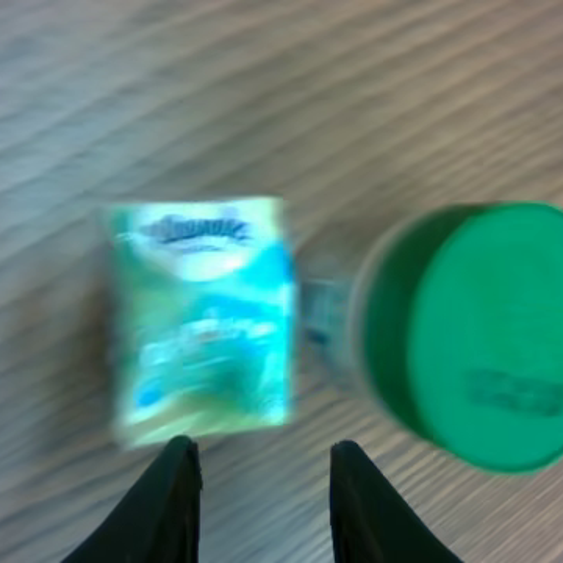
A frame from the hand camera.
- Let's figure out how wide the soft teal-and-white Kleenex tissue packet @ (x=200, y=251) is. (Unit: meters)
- ~0.052 m
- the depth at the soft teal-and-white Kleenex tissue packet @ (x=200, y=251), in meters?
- ~0.145 m
